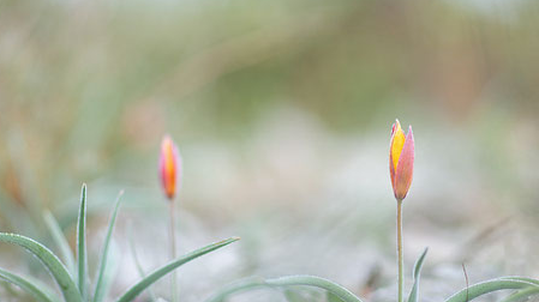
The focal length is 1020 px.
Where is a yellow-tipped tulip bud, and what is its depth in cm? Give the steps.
Location: (401, 159)
Endpoints: (399, 120), (400, 200)
Apparent size = sqrt((400 - 399)^2 + (200 - 120)^2) = 80 px
True size ≈ 3.0 cm
Depth = focal length * true size / apparent size = 1020 * 3.0 / 80 = 38.2 cm
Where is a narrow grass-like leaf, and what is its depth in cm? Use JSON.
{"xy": [300, 283], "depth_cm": 39.0}
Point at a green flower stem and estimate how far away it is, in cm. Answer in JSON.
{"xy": [400, 272], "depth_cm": 38.7}
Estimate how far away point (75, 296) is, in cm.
42.6
